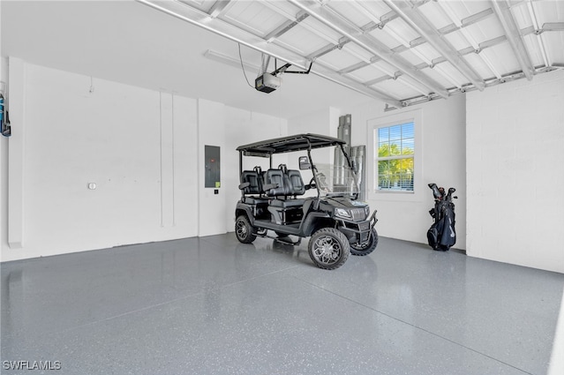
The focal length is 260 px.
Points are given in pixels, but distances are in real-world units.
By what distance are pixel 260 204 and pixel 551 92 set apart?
4.73 metres

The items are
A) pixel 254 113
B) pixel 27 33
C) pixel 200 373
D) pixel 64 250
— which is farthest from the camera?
pixel 254 113

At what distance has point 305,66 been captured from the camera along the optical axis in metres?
3.42

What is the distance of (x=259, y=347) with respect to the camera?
188 centimetres

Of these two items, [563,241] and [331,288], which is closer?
[331,288]

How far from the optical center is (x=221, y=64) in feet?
13.6

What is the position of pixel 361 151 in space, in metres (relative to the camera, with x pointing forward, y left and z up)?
(6.06, -1.87, 0.85)

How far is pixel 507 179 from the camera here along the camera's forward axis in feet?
13.0

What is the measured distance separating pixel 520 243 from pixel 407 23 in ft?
11.9

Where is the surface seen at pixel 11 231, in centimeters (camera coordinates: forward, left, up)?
(388, 406, -66)

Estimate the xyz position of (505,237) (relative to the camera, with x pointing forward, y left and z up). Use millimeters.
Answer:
(3985, -3454, -778)

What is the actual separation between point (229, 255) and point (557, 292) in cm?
422

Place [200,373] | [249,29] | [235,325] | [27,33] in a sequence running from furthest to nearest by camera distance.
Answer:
1. [27,33]
2. [249,29]
3. [235,325]
4. [200,373]

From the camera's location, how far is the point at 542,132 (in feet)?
12.0

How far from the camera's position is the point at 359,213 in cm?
372

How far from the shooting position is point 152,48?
367cm

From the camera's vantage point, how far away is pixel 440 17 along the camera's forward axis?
2561mm

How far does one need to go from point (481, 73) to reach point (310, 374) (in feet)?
14.9

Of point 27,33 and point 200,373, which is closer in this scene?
point 200,373

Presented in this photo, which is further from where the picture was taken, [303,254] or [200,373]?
[303,254]

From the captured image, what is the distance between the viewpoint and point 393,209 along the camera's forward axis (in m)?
5.60

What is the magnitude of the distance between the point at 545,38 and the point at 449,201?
255 cm

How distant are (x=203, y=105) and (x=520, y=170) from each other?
5988 mm
